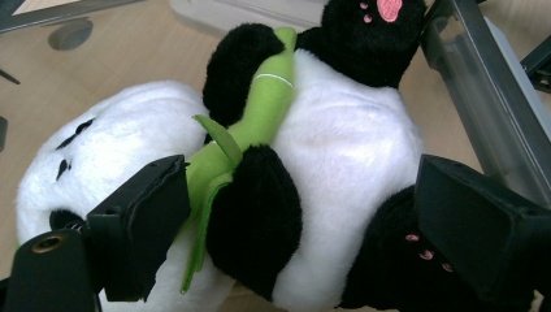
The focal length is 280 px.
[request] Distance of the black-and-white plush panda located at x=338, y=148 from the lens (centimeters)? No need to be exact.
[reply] 11
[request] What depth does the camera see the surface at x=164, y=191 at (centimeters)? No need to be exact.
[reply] 7
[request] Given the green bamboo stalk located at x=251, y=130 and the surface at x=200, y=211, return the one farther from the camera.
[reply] green bamboo stalk located at x=251, y=130
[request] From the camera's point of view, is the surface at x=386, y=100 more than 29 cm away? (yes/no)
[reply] no
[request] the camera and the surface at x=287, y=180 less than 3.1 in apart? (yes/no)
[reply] no
